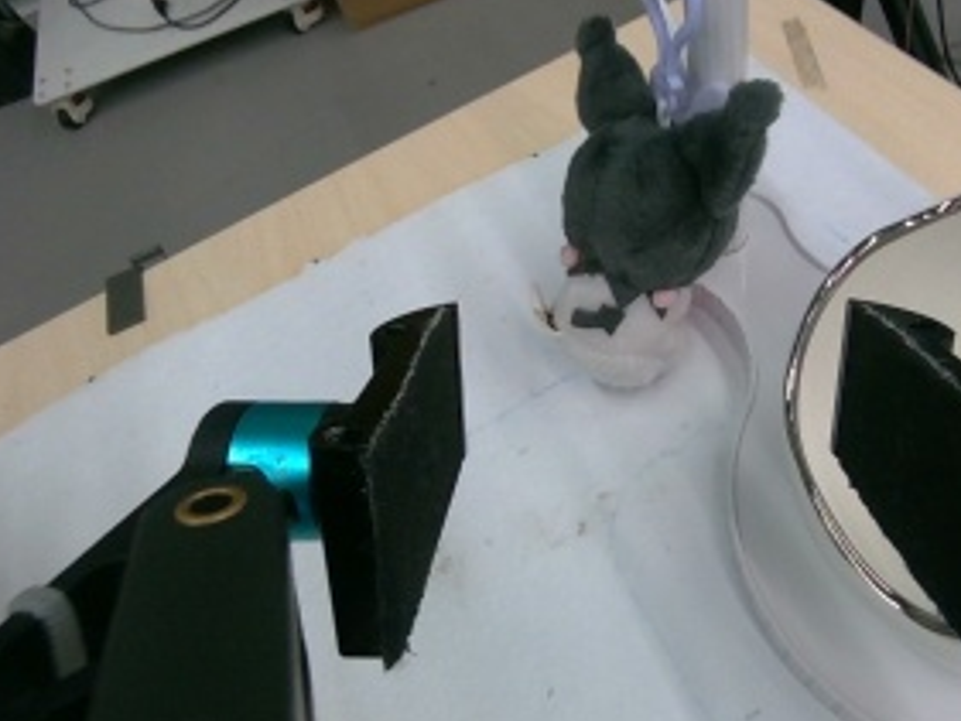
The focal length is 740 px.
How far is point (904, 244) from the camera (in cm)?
22.0
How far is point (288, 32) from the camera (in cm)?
173.6
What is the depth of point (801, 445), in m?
0.21
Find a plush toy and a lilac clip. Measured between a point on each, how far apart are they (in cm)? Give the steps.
Plush toy: at (661, 175), depth ≈ 24.0 cm
Lilac clip: at (672, 83), depth ≈ 24.4 cm
Offset across the image ≈ 3.2 cm
Depth offset = 24.4 - 24.0 = 0.4 cm
Total distance = sqrt(offset across the image^2 + depth offset^2) = sqrt(3.2^2 + 0.4^2) = 3.2 cm
